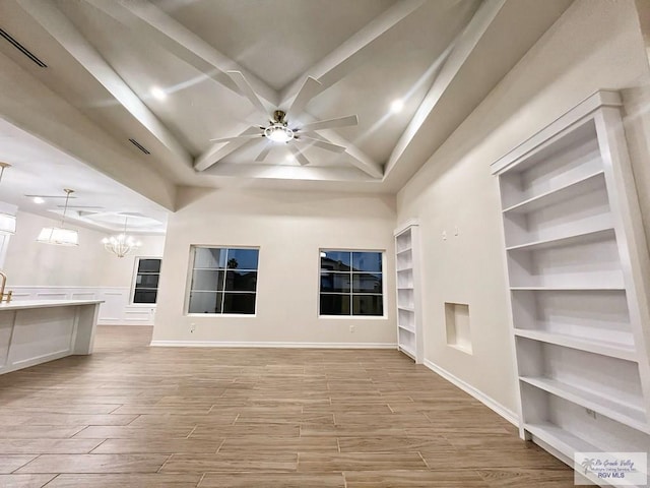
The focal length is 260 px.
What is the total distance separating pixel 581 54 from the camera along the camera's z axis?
5.60ft

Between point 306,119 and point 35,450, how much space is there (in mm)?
3918

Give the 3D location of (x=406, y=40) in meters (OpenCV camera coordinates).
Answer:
(0.77, -1.91, 2.46)

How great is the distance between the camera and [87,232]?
24.7 feet

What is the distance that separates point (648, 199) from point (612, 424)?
4.17ft

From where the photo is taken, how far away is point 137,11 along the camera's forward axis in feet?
6.82

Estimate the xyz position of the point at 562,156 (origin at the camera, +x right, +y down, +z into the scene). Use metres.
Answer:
(1.66, -0.62, 1.83)

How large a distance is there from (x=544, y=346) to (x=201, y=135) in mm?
4687

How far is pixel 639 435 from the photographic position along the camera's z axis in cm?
140

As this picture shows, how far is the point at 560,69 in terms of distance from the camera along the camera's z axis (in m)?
1.86

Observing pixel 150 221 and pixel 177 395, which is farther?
pixel 150 221

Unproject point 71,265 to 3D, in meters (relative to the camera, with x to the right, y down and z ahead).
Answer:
(-6.91, 0.60, 7.13)

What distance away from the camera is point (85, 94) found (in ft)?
8.86

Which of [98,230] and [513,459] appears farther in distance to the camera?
[98,230]

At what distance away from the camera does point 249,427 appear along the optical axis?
6.63 ft

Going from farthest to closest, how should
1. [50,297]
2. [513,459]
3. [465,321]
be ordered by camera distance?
[50,297]
[465,321]
[513,459]

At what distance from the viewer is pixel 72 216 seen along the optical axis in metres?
6.32

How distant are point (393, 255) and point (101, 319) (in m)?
8.35

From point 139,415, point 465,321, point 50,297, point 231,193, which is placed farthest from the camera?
point 50,297

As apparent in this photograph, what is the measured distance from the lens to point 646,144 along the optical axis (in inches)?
53.1

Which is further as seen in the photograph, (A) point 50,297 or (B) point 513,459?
(A) point 50,297

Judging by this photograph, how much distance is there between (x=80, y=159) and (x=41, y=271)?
5566 millimetres

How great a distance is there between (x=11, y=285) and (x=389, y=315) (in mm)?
8202
